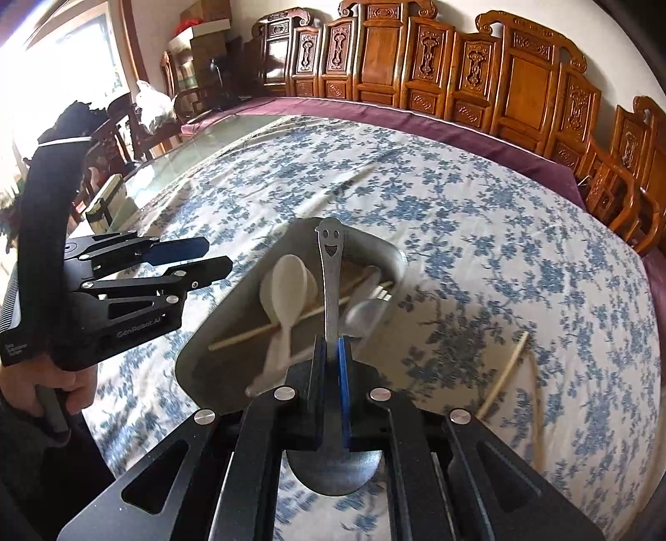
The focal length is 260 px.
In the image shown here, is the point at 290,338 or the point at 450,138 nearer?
the point at 290,338

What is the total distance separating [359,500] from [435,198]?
39.1cm

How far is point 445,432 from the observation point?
61 mm

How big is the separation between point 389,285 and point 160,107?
192.6cm

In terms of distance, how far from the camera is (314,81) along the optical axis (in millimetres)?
1125

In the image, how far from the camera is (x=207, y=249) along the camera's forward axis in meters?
0.20

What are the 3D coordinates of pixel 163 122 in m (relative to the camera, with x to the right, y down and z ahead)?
(-1.131, -1.069, 1.198)

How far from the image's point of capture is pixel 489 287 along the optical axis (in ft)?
0.84

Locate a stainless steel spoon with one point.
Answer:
(331,271)

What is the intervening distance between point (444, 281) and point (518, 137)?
1015mm

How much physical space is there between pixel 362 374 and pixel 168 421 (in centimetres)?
22.4

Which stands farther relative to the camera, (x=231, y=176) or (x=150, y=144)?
(x=150, y=144)

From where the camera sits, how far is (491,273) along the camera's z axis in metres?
0.27

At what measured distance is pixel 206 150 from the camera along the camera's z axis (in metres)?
0.56

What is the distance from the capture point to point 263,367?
0.21 metres

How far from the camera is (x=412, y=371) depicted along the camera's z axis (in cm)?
21.3

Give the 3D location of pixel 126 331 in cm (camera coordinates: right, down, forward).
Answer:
(-9.7, 2.4, 9.1)

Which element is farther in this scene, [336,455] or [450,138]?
[450,138]
